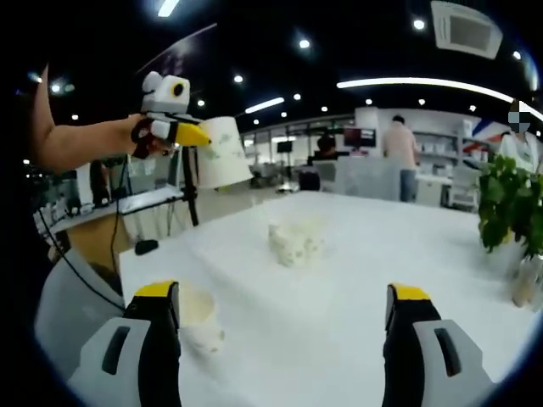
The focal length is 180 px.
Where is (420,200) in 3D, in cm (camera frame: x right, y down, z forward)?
(206.1, -8.2, 204.8)

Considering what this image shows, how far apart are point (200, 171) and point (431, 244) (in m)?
0.64

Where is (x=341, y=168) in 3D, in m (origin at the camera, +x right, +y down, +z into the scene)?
(0.418, -0.256, 1.150)

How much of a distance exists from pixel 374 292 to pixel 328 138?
222.7cm

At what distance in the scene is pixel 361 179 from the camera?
3.485 ft

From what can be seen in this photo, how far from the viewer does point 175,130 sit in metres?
0.18

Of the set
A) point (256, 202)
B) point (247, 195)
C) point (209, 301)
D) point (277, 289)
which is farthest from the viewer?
point (247, 195)

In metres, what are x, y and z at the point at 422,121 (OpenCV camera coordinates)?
(3.796, -2.243, 3.232)

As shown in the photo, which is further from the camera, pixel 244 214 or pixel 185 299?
pixel 244 214

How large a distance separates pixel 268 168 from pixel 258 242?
223.30 inches

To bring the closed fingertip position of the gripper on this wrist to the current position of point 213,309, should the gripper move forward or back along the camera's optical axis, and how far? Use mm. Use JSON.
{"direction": "forward", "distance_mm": 44}

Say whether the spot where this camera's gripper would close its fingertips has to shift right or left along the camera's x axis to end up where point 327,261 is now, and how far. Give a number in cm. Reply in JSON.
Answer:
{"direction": "right", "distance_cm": 10.9}

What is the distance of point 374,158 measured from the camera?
0.99 m

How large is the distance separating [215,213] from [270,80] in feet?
10.43

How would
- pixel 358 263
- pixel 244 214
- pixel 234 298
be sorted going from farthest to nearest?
pixel 244 214, pixel 358 263, pixel 234 298

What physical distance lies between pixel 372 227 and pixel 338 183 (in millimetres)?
625

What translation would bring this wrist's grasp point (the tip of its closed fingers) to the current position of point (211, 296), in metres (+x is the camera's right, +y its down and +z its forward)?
(-0.098, 0.060, 0.069)

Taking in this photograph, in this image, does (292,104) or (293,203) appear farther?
(292,104)

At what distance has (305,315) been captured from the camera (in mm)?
263

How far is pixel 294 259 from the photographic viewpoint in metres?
0.40

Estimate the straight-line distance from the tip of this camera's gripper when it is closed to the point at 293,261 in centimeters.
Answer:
28.8

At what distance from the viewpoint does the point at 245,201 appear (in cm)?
456.7

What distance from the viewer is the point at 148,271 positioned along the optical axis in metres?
0.37

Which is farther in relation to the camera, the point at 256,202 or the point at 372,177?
the point at 256,202

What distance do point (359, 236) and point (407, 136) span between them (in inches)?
81.40

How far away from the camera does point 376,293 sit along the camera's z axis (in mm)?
286

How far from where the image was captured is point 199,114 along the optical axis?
15.027 ft
